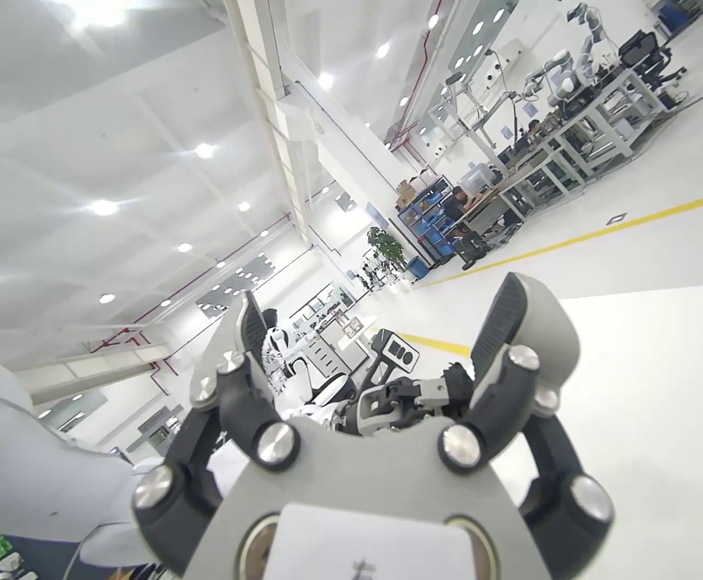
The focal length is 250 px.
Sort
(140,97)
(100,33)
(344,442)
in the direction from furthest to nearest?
1. (140,97)
2. (100,33)
3. (344,442)

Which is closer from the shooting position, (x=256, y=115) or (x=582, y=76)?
(x=582, y=76)

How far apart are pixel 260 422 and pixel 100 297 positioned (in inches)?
309.62

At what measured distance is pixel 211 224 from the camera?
20.328 feet

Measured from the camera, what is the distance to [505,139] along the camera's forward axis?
4728 millimetres

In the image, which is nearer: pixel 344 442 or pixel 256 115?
pixel 344 442

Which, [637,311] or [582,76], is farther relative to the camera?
[582,76]

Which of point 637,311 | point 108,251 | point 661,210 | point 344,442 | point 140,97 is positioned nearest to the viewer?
point 344,442

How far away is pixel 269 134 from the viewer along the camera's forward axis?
5.58m

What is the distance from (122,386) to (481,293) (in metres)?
8.19

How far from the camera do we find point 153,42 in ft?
11.03

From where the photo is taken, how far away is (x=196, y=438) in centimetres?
6.8

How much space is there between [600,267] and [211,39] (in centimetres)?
573.0

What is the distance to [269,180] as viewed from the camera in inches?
261.05

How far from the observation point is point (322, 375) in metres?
3.48

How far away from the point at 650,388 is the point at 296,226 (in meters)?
8.09

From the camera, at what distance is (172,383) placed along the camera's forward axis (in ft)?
21.46

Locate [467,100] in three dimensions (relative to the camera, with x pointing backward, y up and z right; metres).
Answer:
(-4.204, 2.935, 1.637)

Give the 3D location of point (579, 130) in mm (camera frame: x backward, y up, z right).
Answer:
(-3283, 1888, 2770)

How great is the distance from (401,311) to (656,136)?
413.2 centimetres

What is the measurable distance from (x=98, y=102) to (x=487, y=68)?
22.838ft

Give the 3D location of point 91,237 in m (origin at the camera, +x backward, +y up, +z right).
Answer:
(-4.321, 0.596, -4.957)

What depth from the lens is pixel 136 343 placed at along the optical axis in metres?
6.64
